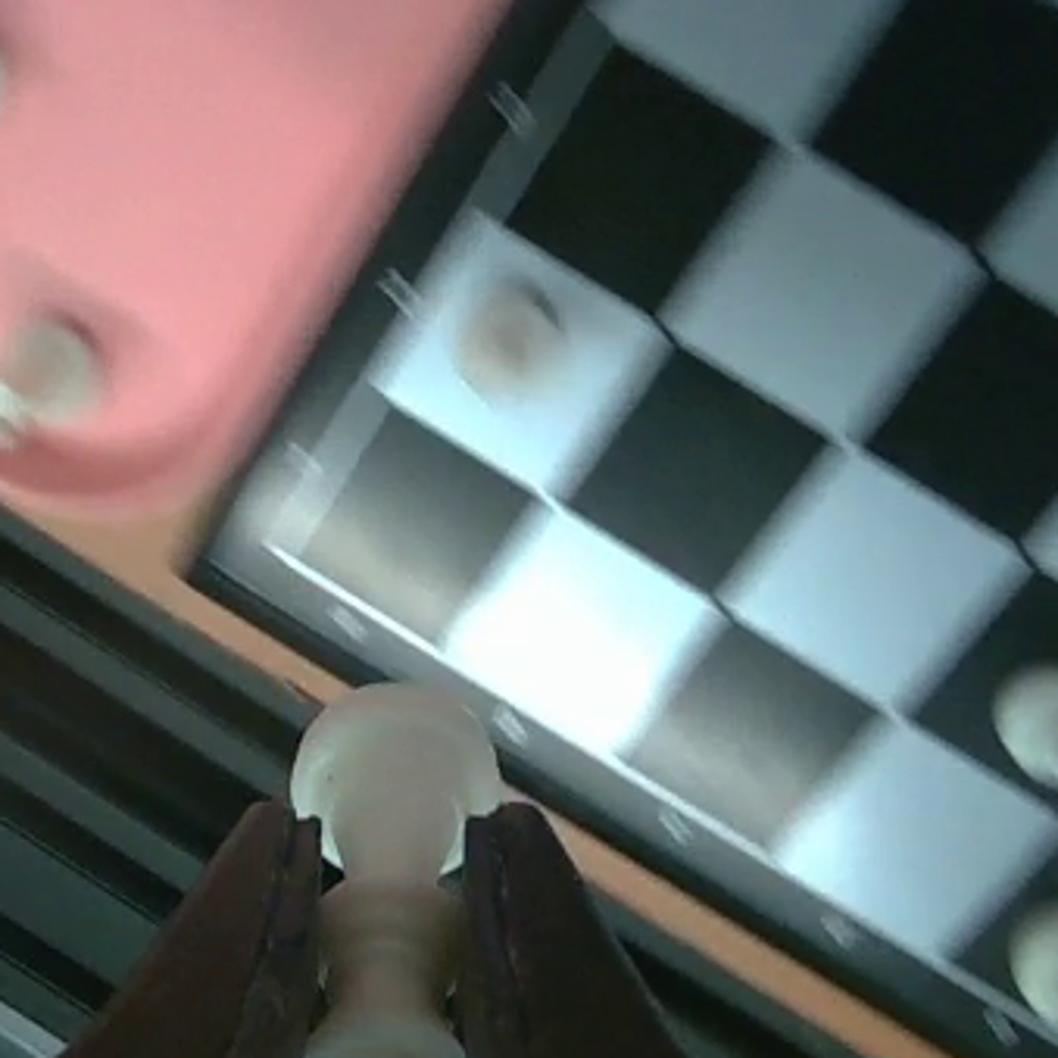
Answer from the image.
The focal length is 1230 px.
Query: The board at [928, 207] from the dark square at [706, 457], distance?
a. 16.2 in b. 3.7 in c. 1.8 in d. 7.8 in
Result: c
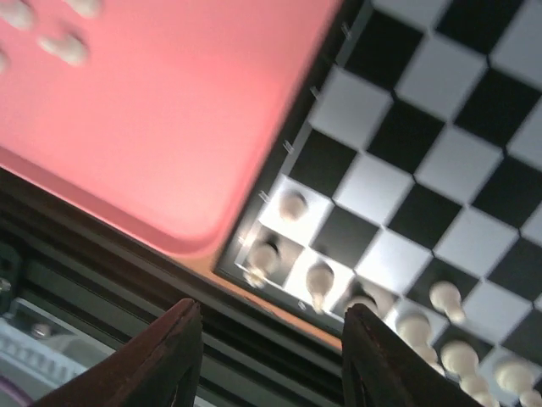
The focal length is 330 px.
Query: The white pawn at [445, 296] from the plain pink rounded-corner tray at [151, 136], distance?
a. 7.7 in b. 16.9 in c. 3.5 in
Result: a
